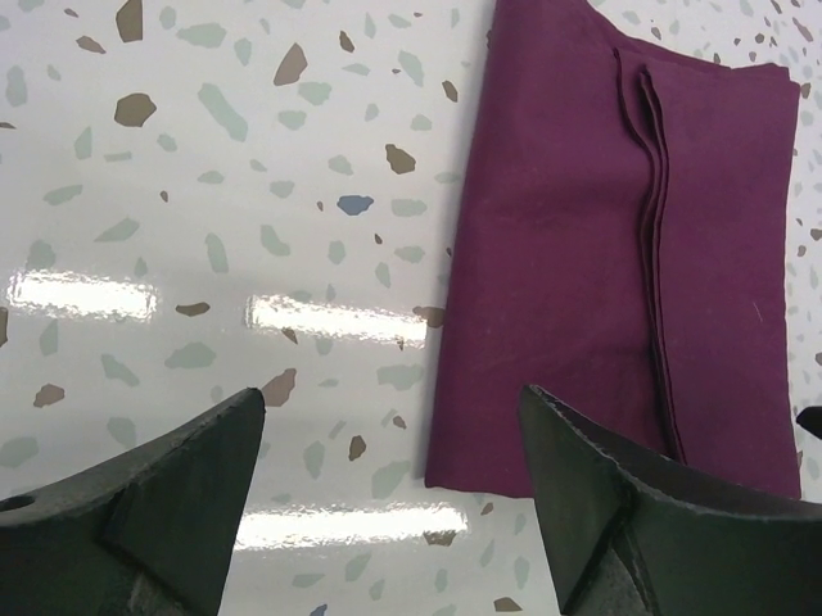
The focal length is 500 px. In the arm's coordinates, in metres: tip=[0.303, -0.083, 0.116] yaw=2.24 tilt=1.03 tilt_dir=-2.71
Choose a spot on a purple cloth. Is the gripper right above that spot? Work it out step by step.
Purple cloth: at (618, 272)
Spot straight below the gripper: (322, 391)
Error right in the image ≈ 0.172 m
Error up in the image ≈ 0.069 m
Image right, in the arm's axes = (cos(yaw), sin(yaw)) = (cos(2.24), sin(2.24)) = (-0.620, 0.784)
Image up, in the arm's axes = (-sin(yaw), cos(yaw)) = (-0.784, -0.620)
Move = error right × image right + error up × image up = 0.172 × (-0.620, 0.784) + 0.069 × (-0.784, -0.620) = (-0.161, 0.092) m
New position = tip + move = (0.303, -0.083) + (-0.161, 0.092) = (0.142, 0.009) m
Distance to move = √((-0.161)² + 0.092²) = 0.185 m
Lined up (within 0.02 m)? 0.185 ≥ 0.02, so no
